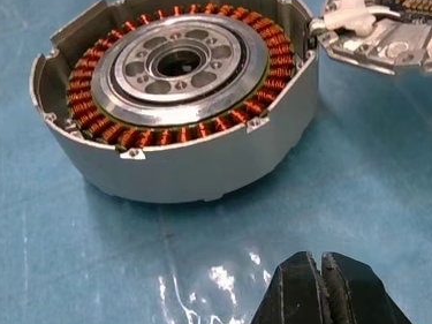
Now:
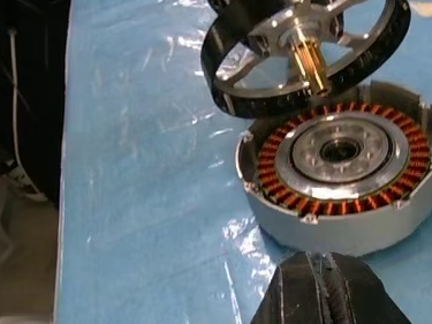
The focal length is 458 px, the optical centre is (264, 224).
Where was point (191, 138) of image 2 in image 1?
[14, 50]
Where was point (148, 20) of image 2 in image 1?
out of view
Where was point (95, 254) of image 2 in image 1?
out of view
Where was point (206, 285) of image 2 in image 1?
out of view
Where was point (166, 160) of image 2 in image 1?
out of view
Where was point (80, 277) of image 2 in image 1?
out of view
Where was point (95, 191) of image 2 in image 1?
out of view
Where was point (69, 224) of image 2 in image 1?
out of view
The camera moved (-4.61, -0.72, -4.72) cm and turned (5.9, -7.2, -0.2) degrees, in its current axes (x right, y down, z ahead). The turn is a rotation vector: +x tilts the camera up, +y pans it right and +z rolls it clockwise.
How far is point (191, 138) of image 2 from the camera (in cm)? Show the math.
In image 1: (14, 50)
Lens distortion: small
Corrected for the turn = (14, 50) rotated by (-5.9, 7.2, 0.2) degrees = (91, 109)
Parallax in x = 91 - 191 = -100 px
Pixels from centre = 91 - 264 = -173 px
Depth = (focal length * move right - pixels from centre * move ahead) / parallax = (458 * (-4.61) - (-173) * (-4.72)) / (-100) = (-2111.38 - 816.56) / (-100) = -2927.94 / (-100) = 29.3 cm
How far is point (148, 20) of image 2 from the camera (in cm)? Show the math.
In image 1: out of view, so can't triangulate
Depth ~ 42.4 cm
